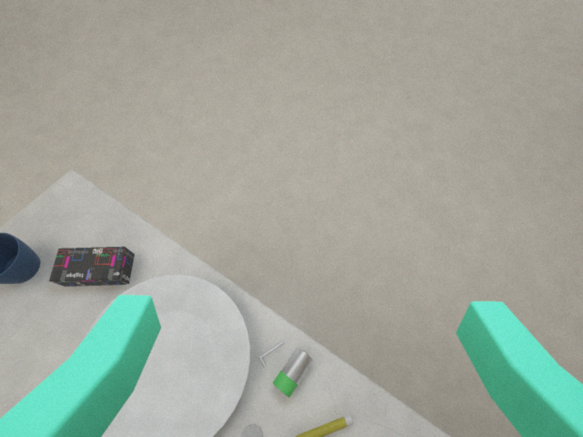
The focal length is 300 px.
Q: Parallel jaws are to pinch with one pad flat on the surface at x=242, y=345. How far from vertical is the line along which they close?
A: 29°.
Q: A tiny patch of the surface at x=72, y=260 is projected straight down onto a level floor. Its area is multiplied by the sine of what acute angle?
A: 90°.
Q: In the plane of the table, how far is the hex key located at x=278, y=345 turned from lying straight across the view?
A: 32°.
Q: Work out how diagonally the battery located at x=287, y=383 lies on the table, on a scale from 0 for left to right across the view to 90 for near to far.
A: 53°.
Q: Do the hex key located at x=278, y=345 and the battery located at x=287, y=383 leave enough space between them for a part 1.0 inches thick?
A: No.
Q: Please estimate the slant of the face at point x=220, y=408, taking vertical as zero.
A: 60°.
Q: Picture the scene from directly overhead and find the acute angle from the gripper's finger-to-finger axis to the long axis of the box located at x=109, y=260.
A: 3°.
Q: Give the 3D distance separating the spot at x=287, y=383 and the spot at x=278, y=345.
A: 1.9 inches.
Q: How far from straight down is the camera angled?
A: 26°.
